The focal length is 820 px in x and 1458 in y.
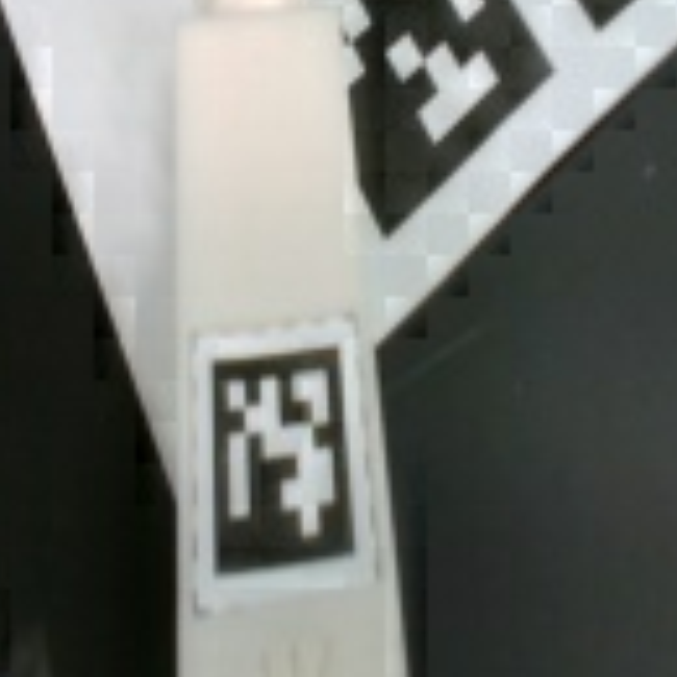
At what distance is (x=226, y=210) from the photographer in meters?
0.14

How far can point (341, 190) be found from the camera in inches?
5.41

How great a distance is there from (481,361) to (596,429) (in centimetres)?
2.3

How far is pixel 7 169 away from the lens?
17.4cm

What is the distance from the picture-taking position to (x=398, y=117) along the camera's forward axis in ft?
0.60

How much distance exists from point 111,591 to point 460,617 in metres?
0.06

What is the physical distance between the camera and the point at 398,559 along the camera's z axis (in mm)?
150

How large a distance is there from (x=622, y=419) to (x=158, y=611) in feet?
0.29

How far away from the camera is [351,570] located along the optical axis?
0.12 m

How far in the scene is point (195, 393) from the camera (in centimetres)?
12.6

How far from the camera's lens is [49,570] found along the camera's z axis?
0.15m

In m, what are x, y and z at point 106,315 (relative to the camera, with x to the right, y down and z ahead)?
(-0.046, -0.003, 0.164)

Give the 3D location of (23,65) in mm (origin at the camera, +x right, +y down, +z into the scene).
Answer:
(-70, -34, 183)

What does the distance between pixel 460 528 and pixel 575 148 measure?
60mm

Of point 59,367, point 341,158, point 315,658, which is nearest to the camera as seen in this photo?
point 315,658

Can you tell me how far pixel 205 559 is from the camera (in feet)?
0.39

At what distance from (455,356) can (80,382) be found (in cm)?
7.3

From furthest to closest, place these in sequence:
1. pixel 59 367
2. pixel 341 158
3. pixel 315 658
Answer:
1. pixel 59 367
2. pixel 341 158
3. pixel 315 658

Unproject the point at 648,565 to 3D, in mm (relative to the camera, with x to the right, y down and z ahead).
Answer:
(57, 23, 151)

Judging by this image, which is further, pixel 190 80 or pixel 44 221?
pixel 44 221

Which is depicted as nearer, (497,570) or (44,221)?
(497,570)

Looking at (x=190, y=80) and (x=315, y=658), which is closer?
(x=315, y=658)

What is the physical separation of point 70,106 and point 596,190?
115 millimetres
